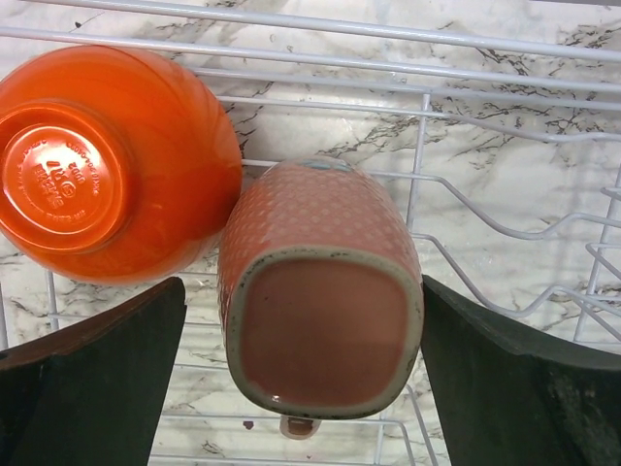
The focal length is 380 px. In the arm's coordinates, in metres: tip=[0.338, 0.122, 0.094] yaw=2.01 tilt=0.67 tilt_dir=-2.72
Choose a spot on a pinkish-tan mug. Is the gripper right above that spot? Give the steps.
Pinkish-tan mug: pixel (320, 292)
Going straight down, the gripper lands at: (297, 285)
Offset right in the picture ≈ 0.008 m
Offset up in the picture ≈ 0.016 m
Picture right, in the arm's axes = (cos(yaw), sin(yaw)) = (cos(2.01), sin(2.01)) = (-0.425, 0.905)
Picture up, in the arm's axes = (-sin(yaw), cos(yaw)) = (-0.905, -0.425)
Move = offset right × picture right + offset up × picture up = 0.008 × (-0.425, 0.905) + 0.016 × (-0.905, -0.425) = (-0.018, 0.000) m
New position = tip + move = (0.338, 0.122) + (-0.018, 0.000) = (0.320, 0.122) m
Length of the move = √((-0.018)² + 0.000²) = 0.018 m
Lined up (within 0.02 m)? 0.018 < 0.02, so yes
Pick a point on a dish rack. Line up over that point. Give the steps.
Dish rack: pixel (417, 146)
Going straight down, the gripper lands at: (297, 285)
Offset right in the picture ≈ 0.068 m
Offset up in the picture ≈ 0.055 m
Picture right, in the arm's axes = (cos(yaw), sin(yaw)) = (cos(2.01), sin(2.01)) = (-0.425, 0.905)
Picture up, in the arm's axes = (-sin(yaw), cos(yaw)) = (-0.905, -0.425)
Move = offset right × picture right + offset up × picture up = 0.068 × (-0.425, 0.905) + 0.055 × (-0.905, -0.425) = (-0.079, 0.038) m
New position = tip + move = (0.338, 0.122) + (-0.079, 0.038) = (0.259, 0.160) m
Length of the move = √((-0.079)² + 0.038²) = 0.088 m
Lined up to begin with (within 0.02 m)? 0.088 ≥ 0.02, so no
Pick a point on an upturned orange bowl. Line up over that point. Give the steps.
Upturned orange bowl: pixel (108, 165)
Going straight down, the gripper lands at: (297, 285)
Offset right in the picture ≈ -0.064 m
Offset up in the picture ≈ 0.048 m
Picture right, in the arm's axes = (cos(yaw), sin(yaw)) = (cos(2.01), sin(2.01)) = (-0.425, 0.905)
Picture up, in the arm's axes = (-sin(yaw), cos(yaw)) = (-0.905, -0.425)
Move = offset right × picture right + offset up × picture up = -0.064 × (-0.425, 0.905) + 0.048 × (-0.905, -0.425) = (-0.016, -0.078) m
New position = tip + move = (0.338, 0.122) + (-0.016, -0.078) = (0.322, 0.044) m
Length of the move = √((-0.016)² + (-0.078)²) = 0.080 m
Lined up to begin with (within 0.02 m)? 0.080 ≥ 0.02, so no
